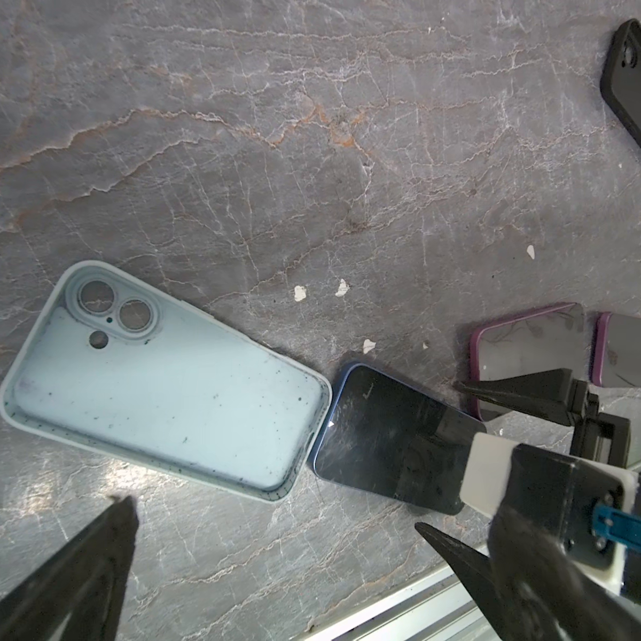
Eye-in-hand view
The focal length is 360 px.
Suppose the light blue case at x=185, y=399 gets nudged to the left in the picture; would it end up more centred?
no
Where should a robot be, left or right of the light blue case at x=185, y=399, to pull it away from the side edge of the picture it's nearest?
right
